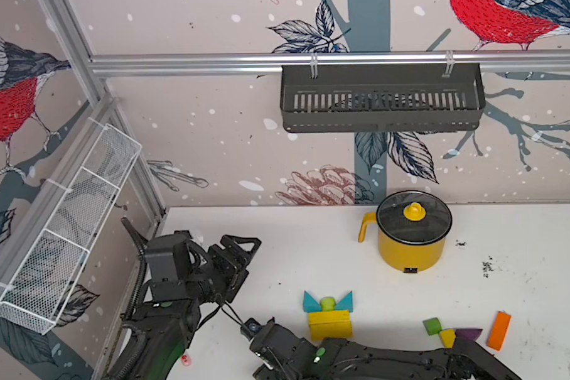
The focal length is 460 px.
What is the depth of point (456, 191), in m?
1.23
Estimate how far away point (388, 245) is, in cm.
101.1
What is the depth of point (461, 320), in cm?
100.1
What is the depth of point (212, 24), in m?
0.91
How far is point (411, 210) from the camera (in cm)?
102.8
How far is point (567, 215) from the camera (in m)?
1.21
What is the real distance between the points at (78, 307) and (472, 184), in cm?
97.4
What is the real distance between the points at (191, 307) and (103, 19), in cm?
63.4
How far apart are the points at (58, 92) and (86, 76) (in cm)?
8.3
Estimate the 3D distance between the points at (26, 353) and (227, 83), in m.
0.66
